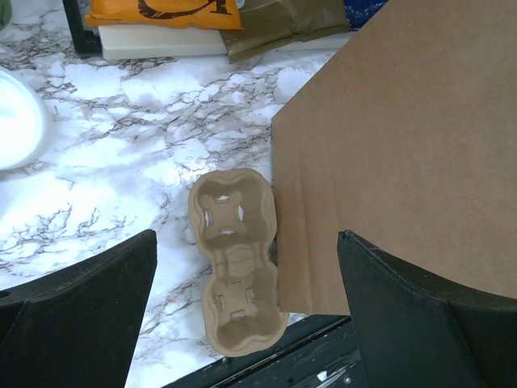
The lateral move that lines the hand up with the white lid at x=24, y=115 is 0.208 meters left.
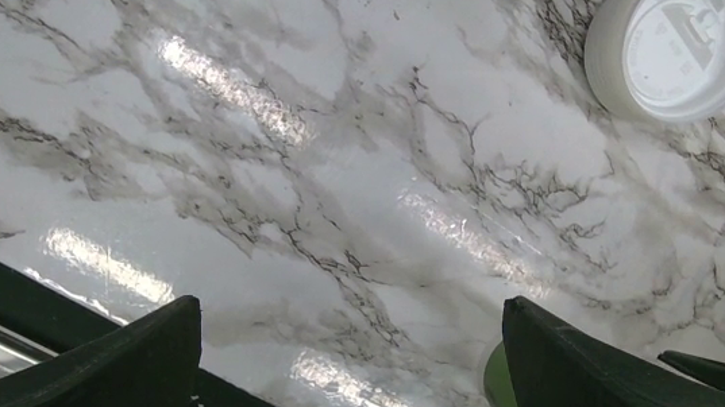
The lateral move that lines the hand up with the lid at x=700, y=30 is 0.201 meters right.
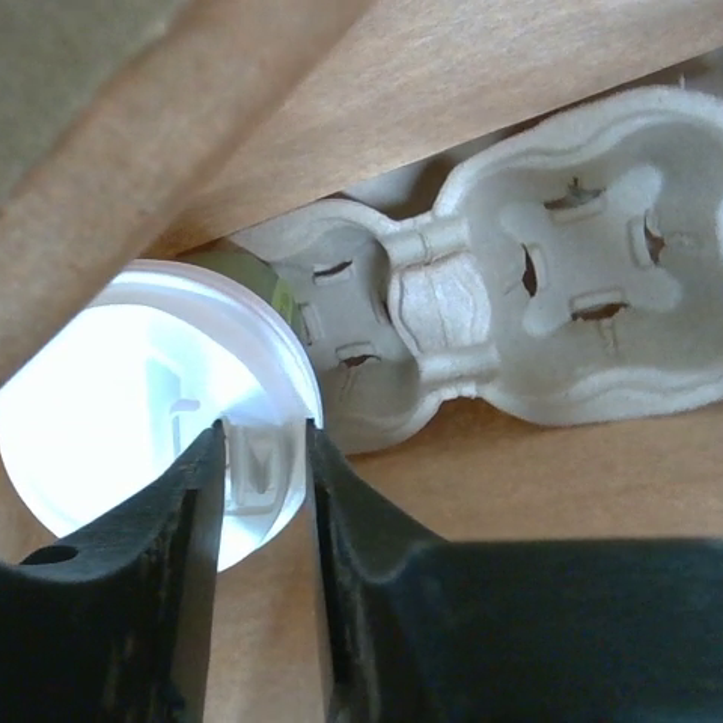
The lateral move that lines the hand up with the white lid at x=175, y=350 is 0.021 meters left.
